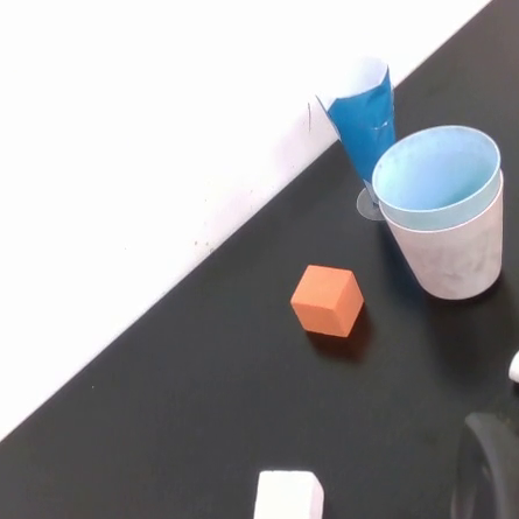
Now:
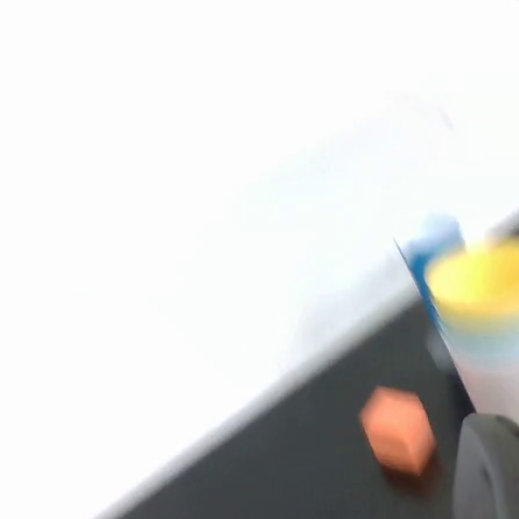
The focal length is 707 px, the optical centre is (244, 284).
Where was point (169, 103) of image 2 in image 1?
out of view
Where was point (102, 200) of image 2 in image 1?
out of view
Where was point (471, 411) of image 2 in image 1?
[400, 266]
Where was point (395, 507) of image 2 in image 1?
[328, 383]
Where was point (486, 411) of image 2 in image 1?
[419, 272]
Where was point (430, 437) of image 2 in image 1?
[360, 303]
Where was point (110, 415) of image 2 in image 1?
[1, 322]
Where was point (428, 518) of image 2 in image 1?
[363, 391]
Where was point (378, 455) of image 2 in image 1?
[304, 323]
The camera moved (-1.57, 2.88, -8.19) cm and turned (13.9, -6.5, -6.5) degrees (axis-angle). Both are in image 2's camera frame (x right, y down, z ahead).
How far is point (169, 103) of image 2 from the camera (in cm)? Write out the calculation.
Same point in image 1: out of view, so can't triangulate
Estimated depth ≈ 57.9 cm
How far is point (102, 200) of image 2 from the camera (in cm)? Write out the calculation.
Same point in image 1: out of view, so can't triangulate
Estimated depth ≈ 57.2 cm
